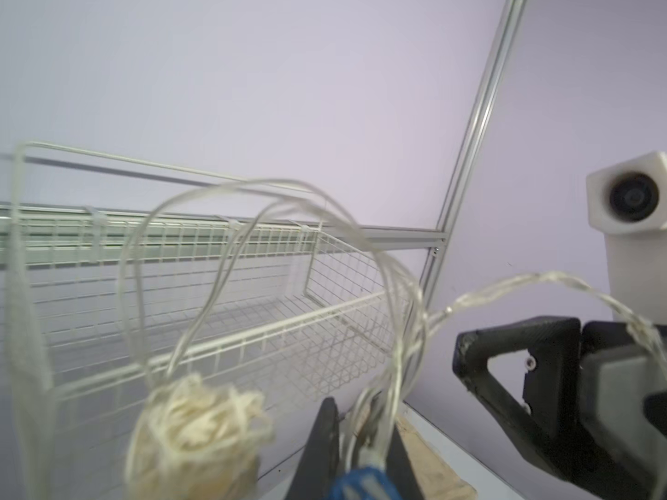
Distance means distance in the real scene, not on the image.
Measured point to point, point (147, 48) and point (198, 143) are 7 cm apart.
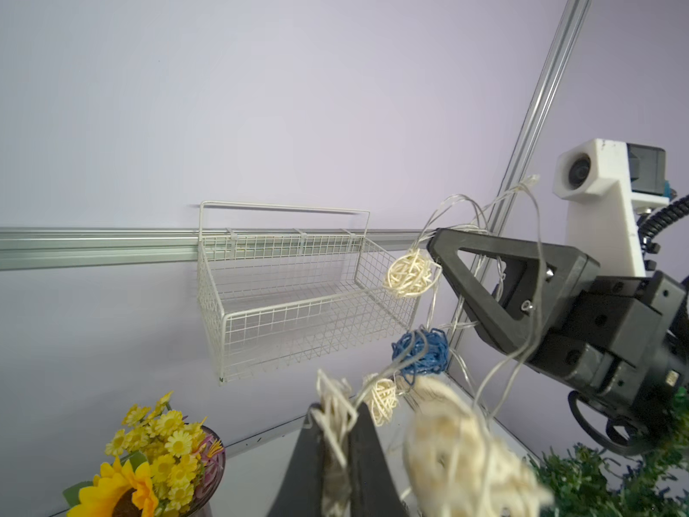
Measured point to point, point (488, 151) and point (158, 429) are 71 cm apart.
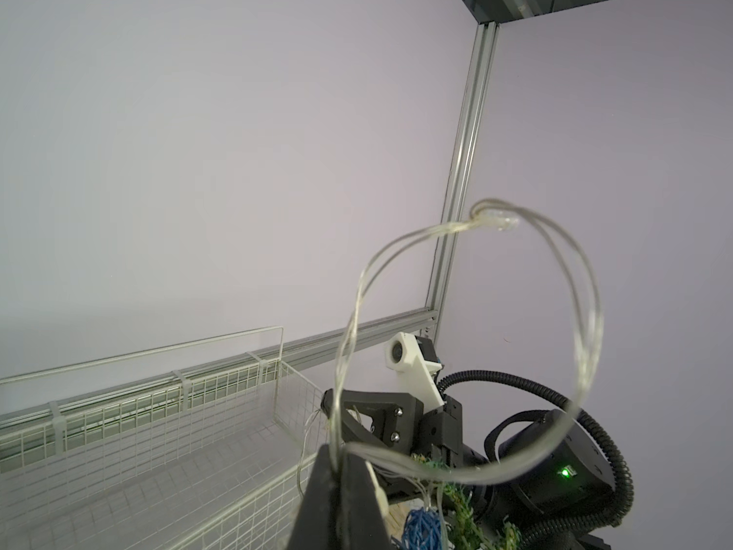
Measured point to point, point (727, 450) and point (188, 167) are 79 cm apart.
